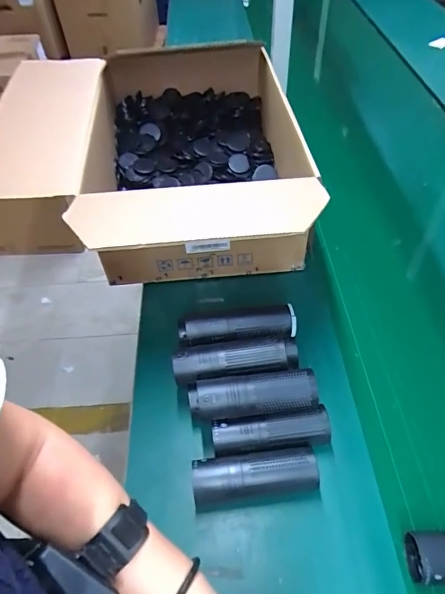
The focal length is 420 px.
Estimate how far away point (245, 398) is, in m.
0.556
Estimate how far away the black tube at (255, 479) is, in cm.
55.2
